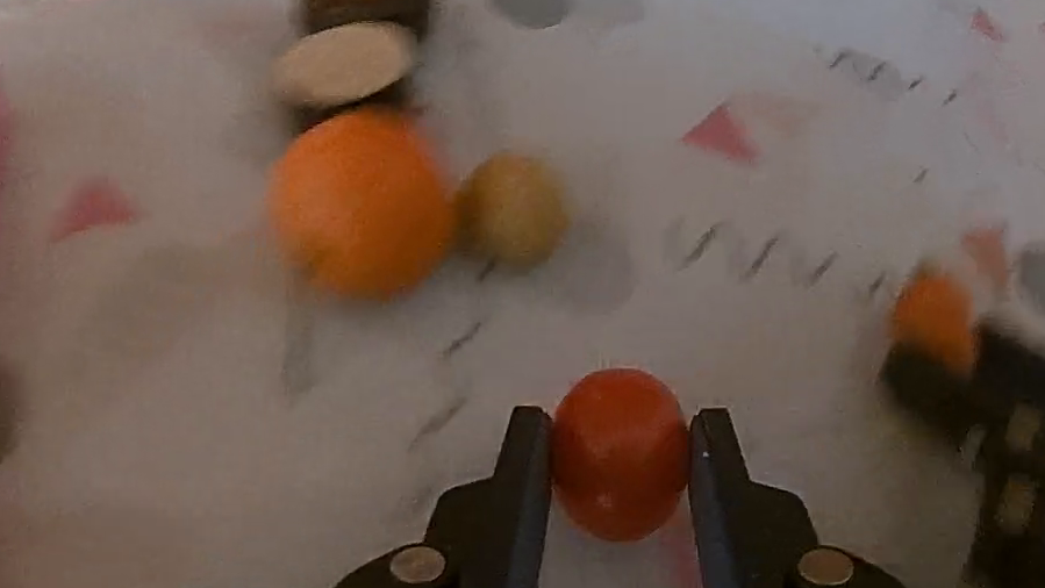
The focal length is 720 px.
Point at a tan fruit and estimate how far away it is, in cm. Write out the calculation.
Pixel: (508, 208)
Edge pixels: (492, 260), (534, 158)
Span in the image = √((534 − 492)² + (260 − 158)²) = 110 px
Real span ≈ 2.6 cm
Distance from the camera = focal length × real span ÷ span in the image = 720 × 2.6 ÷ 110 = 17.0 cm
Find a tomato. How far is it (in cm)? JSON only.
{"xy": [618, 428], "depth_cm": 11.4}
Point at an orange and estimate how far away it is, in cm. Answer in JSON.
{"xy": [360, 202], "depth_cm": 13.9}
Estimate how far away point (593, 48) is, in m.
0.233
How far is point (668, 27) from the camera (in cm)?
24.8
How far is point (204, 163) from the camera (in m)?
0.170
